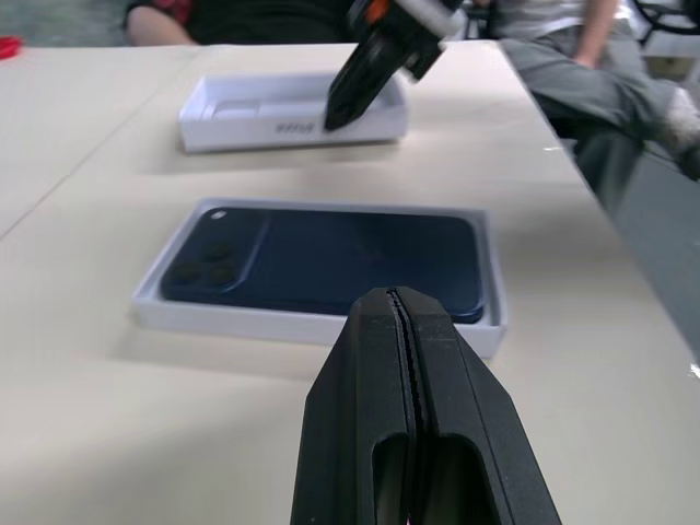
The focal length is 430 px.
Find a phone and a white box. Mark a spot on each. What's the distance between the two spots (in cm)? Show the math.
Phone: at (268, 259), depth ≈ 21.3 cm
White box: at (159, 314), depth ≈ 19.9 cm
Difference in the image plane ≈ 5.4 cm
Depth difference = 21.3 - 19.9 = 1.4 cm
Straight-line distance = √(difference in the image plane² + depth difference²) = √(5.4² + 1.4²) = 5.6 cm
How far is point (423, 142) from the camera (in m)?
0.340
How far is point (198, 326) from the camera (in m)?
0.198
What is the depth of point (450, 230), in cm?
23.1
